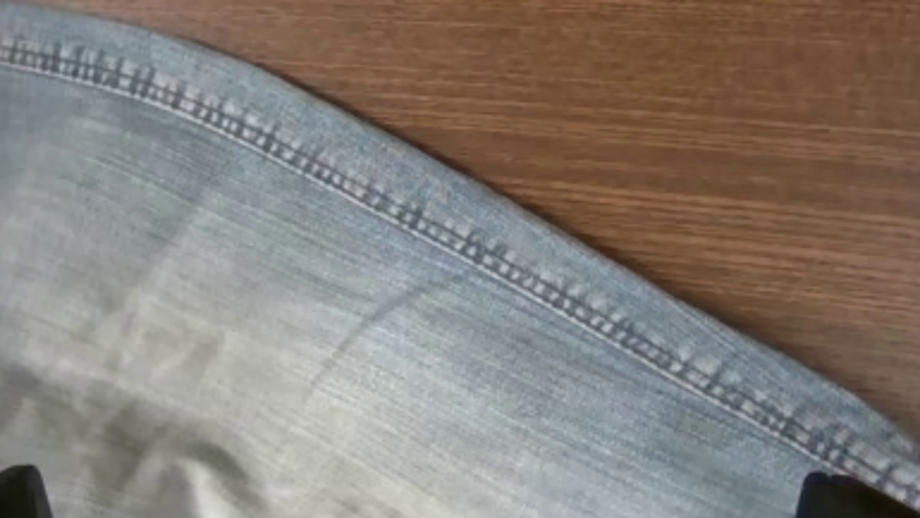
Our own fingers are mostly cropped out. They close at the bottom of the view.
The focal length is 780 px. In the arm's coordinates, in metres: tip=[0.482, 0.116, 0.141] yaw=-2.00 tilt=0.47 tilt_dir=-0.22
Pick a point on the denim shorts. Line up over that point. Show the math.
Denim shorts: at (60, 254)
Going straight down, the gripper lands at: (490, 350)
Error right in the image ≈ -0.146 m
Error up in the image ≈ 0.029 m
Image right, in the arm's axes = (cos(yaw), sin(yaw)) = (cos(-2.00), sin(-2.00)) = (-0.416, -0.909)
Image up, in the arm's axes = (-sin(yaw), cos(yaw)) = (0.909, -0.416)
Move = error right * image right + error up * image up = -0.146 * (-0.416, -0.909) + 0.029 * (0.909, -0.416) = (0.087, 0.121) m
Goal = tip + move = (0.482, 0.116) + (0.087, 0.121) = (0.569, 0.237) m
Length of the move = sqrt(0.087^2 + 0.121^2) = 0.149 m
Lined up to begin with (within 0.02 m)? 0.149 >= 0.02, so no
